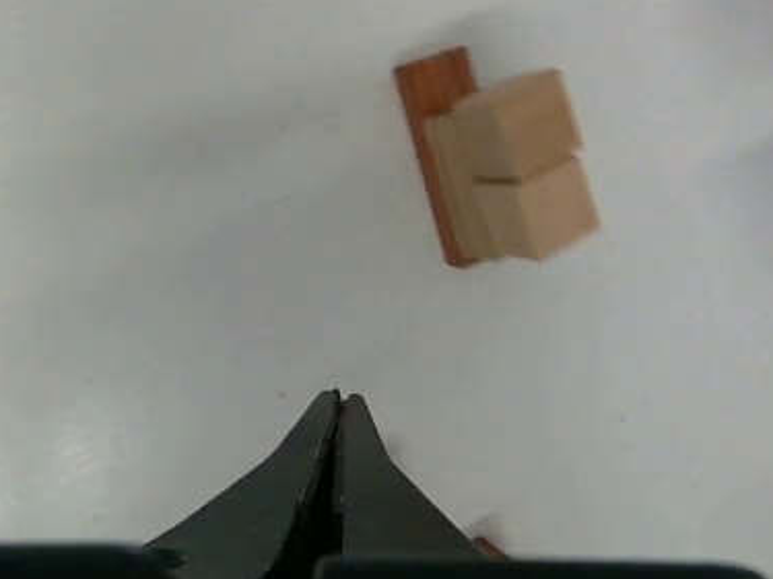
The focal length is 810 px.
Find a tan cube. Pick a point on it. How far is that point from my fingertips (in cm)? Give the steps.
Where the fingertips would meet: pixel (337, 408), depth ≈ 14.9 cm
Tan cube: pixel (518, 122), depth ≈ 27.8 cm
Forward = object depth - fingertip depth = 27.8 - 14.9 = 12.9 cm
Right of the fingertips ≈ 5.7 cm
Down from the fingertips ≈ -8.3 cm
Distance = sqrt(forward^2 + right^2 + down^2) = sqrt(12.9^2 + 5.7^2 + (-8.3)^2) = 16.4 cm
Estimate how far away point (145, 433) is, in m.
0.320
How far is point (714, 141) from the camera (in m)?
0.410
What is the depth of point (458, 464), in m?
0.381
